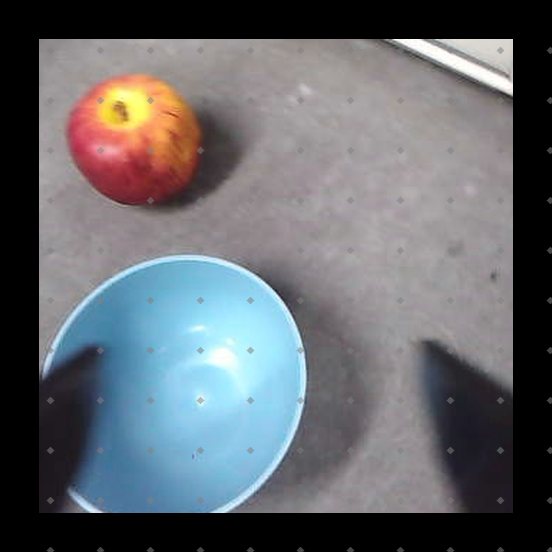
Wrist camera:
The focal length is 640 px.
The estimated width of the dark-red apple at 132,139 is 78 mm.
